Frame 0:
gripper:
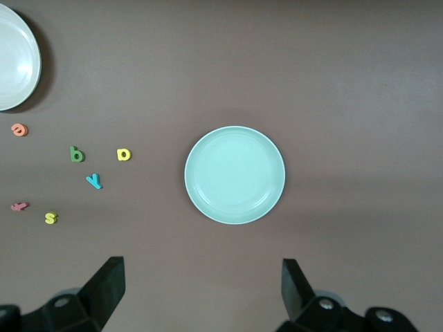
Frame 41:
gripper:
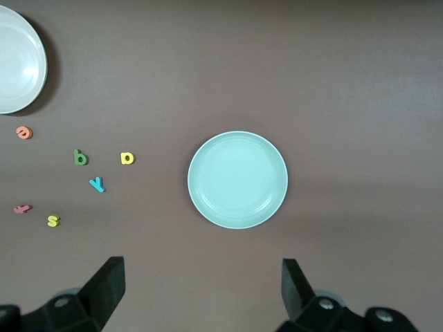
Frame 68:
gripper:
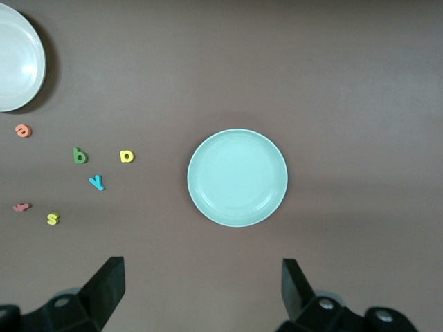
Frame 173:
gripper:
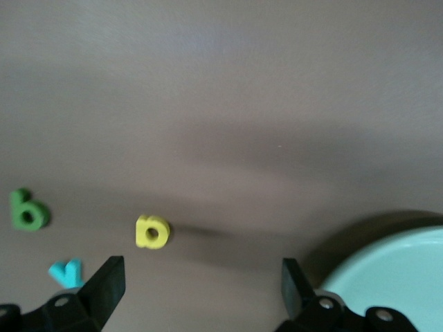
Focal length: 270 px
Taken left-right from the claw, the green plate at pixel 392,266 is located 0.141m to the right.
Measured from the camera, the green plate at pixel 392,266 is 0.204m away.
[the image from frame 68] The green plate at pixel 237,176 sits 0.550m from the camera.
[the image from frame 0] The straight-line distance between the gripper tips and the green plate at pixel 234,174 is 0.389m.
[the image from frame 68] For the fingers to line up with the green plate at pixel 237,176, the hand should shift 0.043m to the right.
